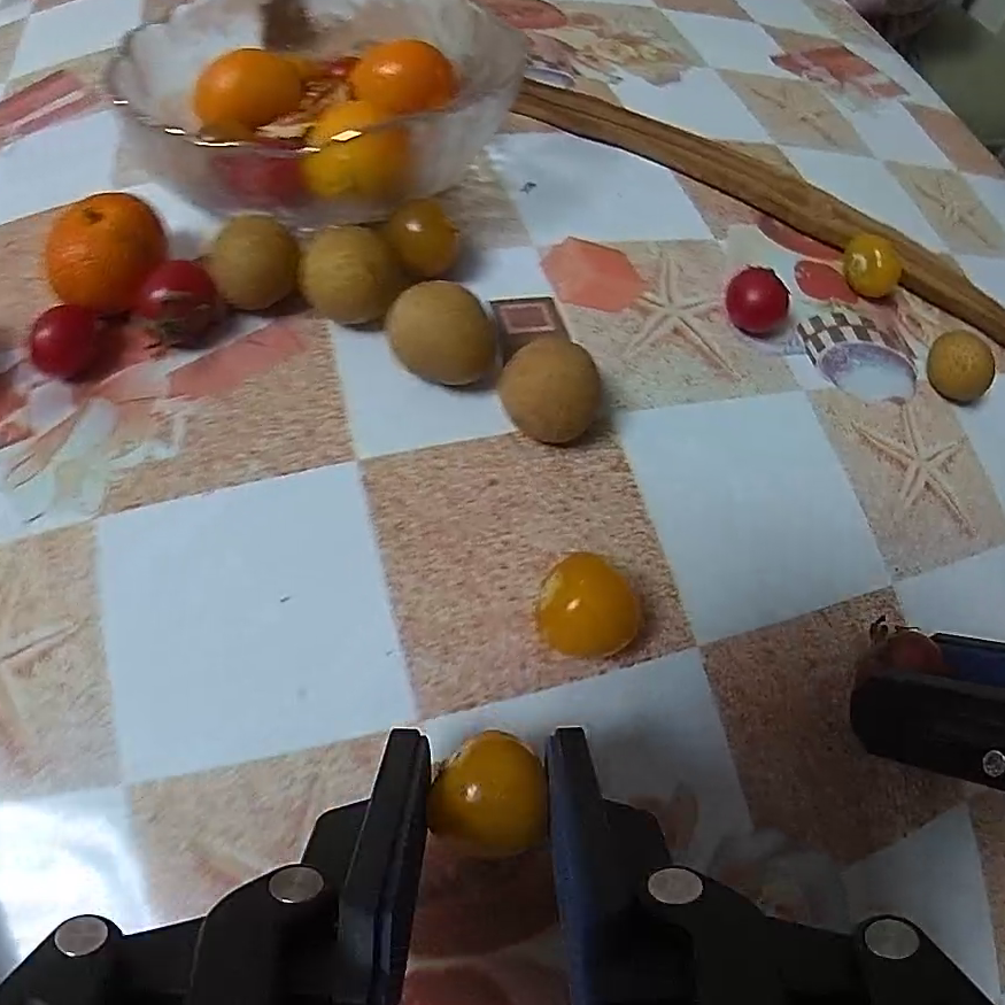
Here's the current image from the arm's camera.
If the tan ball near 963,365 were in the middle of the frame, which direction, right or left, would the camera turn to put the small round yellow-brown fruit near 548,381 there instead? -> Left
Which side of the tan ball is the small round yellow-brown fruit near 548,381 on, left or right? -> Left
For the longest reach from an image edge to the bowl near 324,8, should the arm enter from the left or right edge? -> Right
